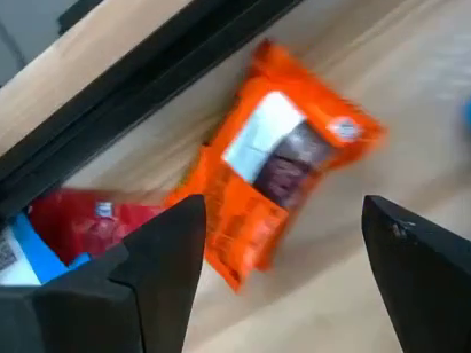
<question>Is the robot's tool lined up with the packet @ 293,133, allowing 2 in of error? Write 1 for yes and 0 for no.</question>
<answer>1</answer>
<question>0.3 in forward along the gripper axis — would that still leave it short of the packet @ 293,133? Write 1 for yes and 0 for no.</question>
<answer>1</answer>
